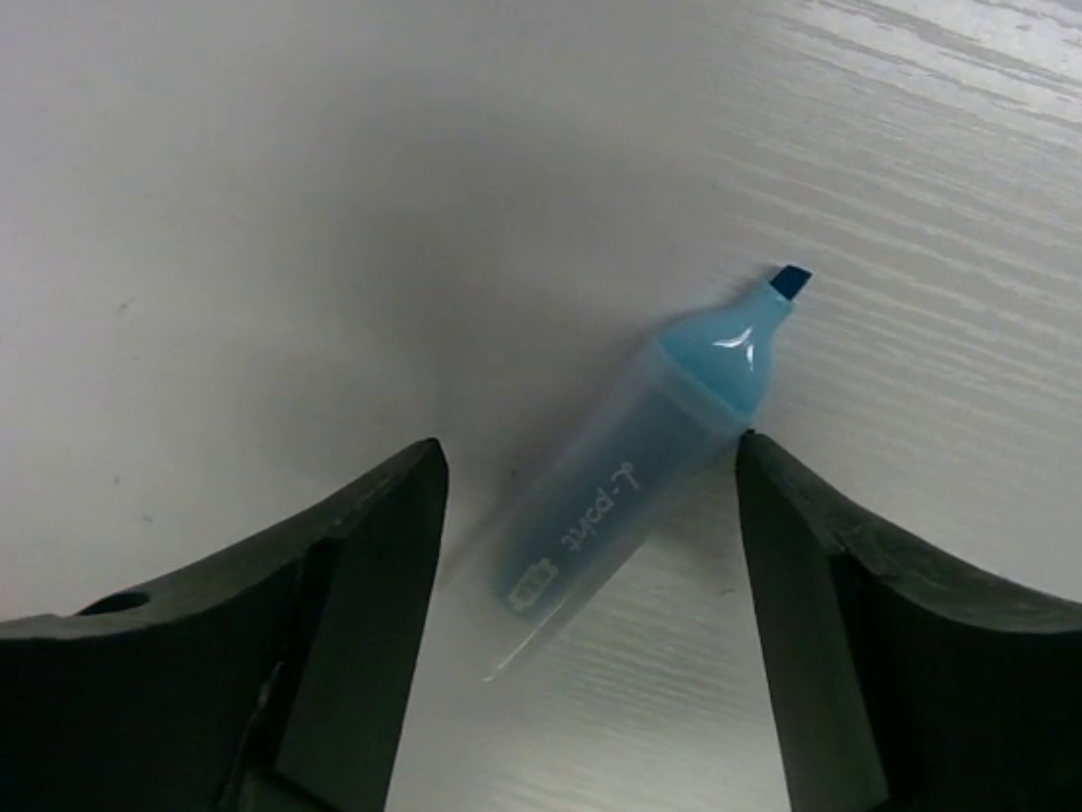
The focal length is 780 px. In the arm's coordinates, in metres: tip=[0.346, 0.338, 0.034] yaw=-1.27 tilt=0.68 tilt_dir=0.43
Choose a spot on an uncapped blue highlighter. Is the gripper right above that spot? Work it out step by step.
Uncapped blue highlighter: pixel (645, 467)
Spot straight below the gripper: (591, 452)
Offset right in the image ≈ 0.011 m
Offset up in the image ≈ -0.003 m
Image right, in the arm's axes = (cos(yaw), sin(yaw)) = (cos(-1.27), sin(-1.27)) = (0.296, -0.955)
Image up, in the arm's axes = (-sin(yaw), cos(yaw)) = (0.955, 0.296)
Move = offset right × image right + offset up × image up = 0.011 × (0.296, -0.955) + (-0.003) × (0.955, 0.296) = (0.000, -0.011) m
Target = tip + move = (0.346, 0.338) + (0.000, -0.011) = (0.346, 0.327) m
Length of the move = √(0.000² + (-0.011)²) = 0.011 m
Lined up (within 0.02 m)? 0.011 < 0.02, so yes
